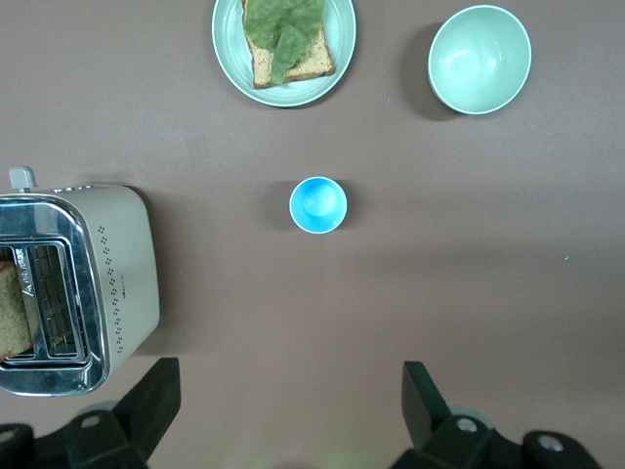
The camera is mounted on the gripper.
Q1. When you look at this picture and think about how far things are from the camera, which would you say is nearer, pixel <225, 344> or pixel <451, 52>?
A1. pixel <451, 52>

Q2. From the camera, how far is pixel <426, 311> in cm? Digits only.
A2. 62.6

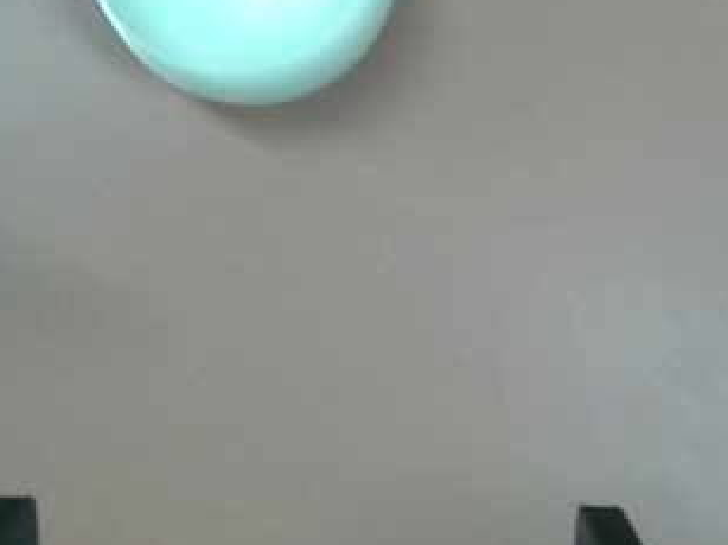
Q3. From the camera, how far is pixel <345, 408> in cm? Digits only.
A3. 45.6

